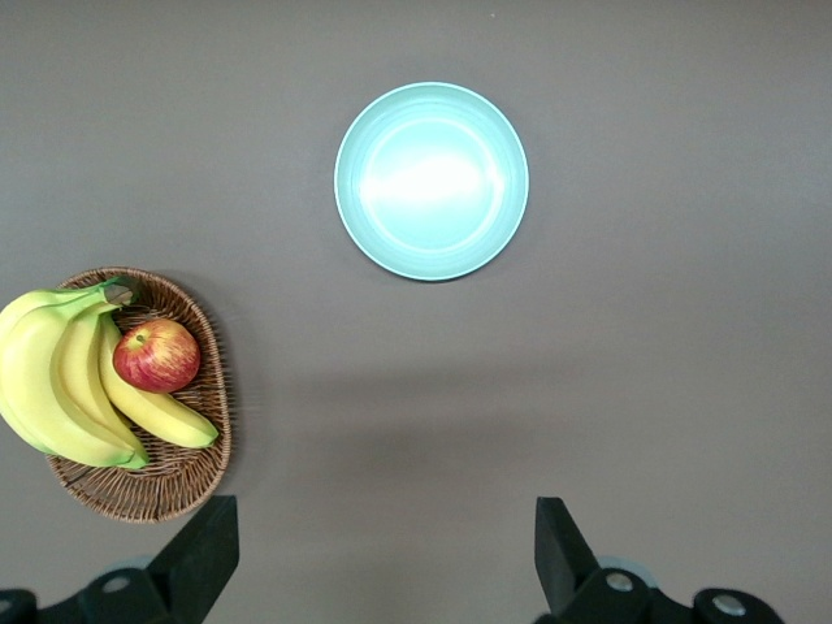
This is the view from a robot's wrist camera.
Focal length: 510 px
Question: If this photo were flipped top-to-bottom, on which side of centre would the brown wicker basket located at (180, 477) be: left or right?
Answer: left

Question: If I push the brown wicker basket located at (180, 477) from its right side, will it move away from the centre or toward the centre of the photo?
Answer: away from the centre

